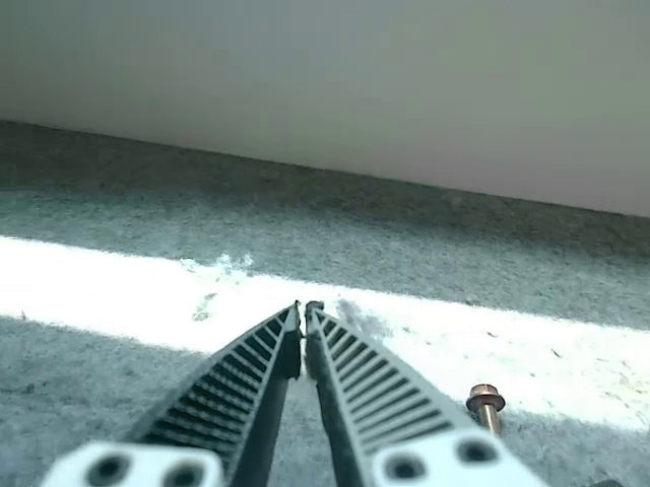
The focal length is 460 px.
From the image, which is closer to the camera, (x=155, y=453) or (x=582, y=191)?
(x=155, y=453)

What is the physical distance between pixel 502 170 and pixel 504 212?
0.145 feet

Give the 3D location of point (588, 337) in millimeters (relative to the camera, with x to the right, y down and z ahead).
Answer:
(184, 65, 322)

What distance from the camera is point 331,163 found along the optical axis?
47.0 centimetres

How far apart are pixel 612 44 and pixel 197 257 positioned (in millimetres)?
384

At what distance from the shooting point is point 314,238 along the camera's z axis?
370mm

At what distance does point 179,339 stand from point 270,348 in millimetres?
173

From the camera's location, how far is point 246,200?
1.320 feet

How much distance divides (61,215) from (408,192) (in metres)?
0.30

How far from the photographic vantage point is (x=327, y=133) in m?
0.45

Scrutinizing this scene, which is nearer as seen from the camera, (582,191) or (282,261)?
(282,261)

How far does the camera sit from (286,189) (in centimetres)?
42.9

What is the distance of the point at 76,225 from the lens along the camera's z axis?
1.117 feet

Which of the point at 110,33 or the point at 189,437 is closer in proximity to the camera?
the point at 189,437

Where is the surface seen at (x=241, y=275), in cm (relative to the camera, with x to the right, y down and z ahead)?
(-5.9, 2.2, 32.2)

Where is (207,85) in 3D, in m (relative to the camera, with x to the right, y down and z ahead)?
(-0.110, -0.148, 0.430)

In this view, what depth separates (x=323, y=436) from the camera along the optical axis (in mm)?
232

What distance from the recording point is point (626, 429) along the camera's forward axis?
26.2 centimetres

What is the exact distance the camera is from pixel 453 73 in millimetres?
408

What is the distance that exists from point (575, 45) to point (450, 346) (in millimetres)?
285

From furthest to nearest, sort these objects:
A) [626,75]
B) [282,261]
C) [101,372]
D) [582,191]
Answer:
1. [582,191]
2. [626,75]
3. [282,261]
4. [101,372]

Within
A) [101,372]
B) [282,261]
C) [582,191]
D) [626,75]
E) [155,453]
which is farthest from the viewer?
[582,191]

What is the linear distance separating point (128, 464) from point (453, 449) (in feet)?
0.16
